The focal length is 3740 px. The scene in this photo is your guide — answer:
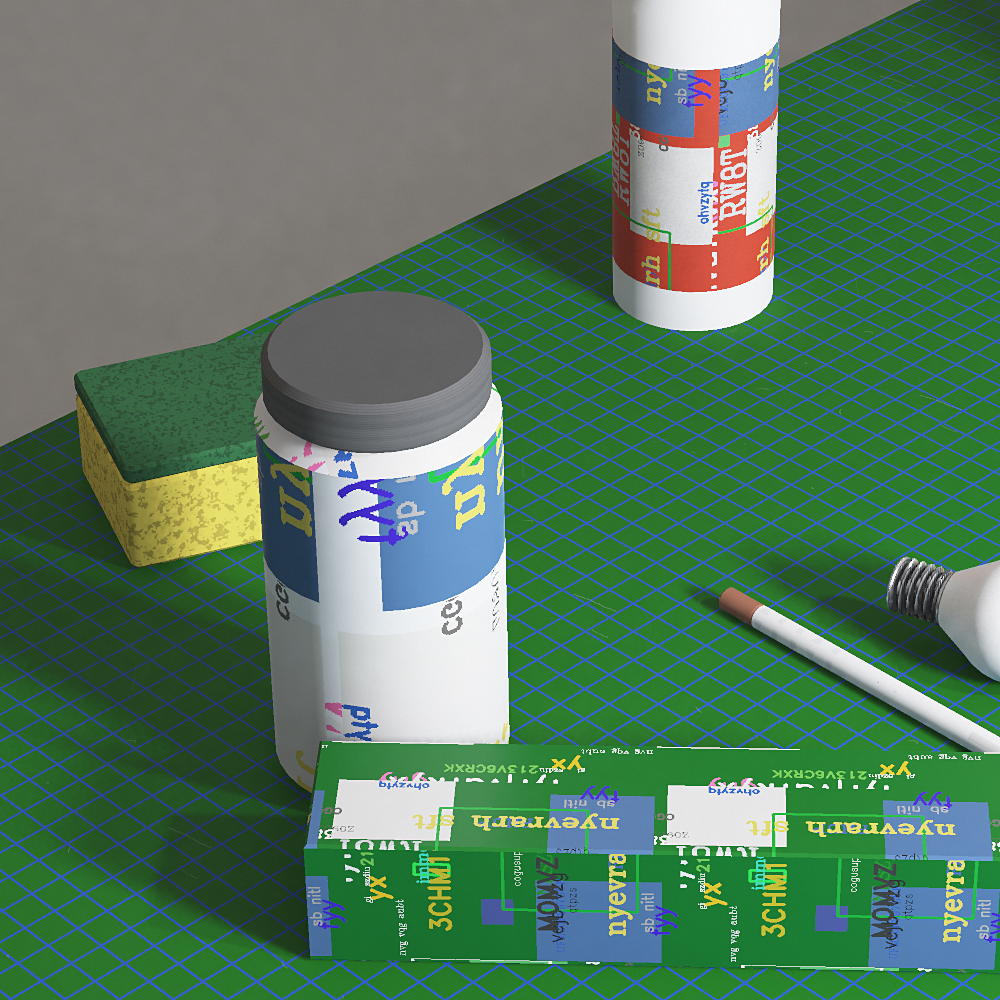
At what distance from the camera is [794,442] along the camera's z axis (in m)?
1.186

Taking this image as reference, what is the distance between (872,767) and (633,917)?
0.247ft

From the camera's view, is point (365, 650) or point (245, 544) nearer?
point (365, 650)

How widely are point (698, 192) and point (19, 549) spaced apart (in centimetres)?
25.0

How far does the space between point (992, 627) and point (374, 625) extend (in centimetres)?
18.5

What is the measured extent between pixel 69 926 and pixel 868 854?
21.4cm

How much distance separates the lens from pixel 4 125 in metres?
2.968

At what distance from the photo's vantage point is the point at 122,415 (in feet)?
3.730

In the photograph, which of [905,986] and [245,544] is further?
[245,544]

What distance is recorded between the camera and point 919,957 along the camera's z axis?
3.190 feet

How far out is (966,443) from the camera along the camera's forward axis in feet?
3.885

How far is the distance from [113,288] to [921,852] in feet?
6.094

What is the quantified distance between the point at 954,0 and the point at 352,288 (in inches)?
12.12

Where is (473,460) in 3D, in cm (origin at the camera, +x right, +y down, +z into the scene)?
(-0.7, -1.0, 97.6)

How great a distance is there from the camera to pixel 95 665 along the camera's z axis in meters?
1.094

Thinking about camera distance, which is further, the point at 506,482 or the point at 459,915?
the point at 506,482

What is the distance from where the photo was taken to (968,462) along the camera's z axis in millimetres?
1175

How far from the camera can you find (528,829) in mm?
966

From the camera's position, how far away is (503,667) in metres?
1.030

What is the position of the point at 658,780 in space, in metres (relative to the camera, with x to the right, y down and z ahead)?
(0.042, 0.074, 0.982)

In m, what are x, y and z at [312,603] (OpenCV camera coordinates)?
(-0.050, 0.027, 0.994)
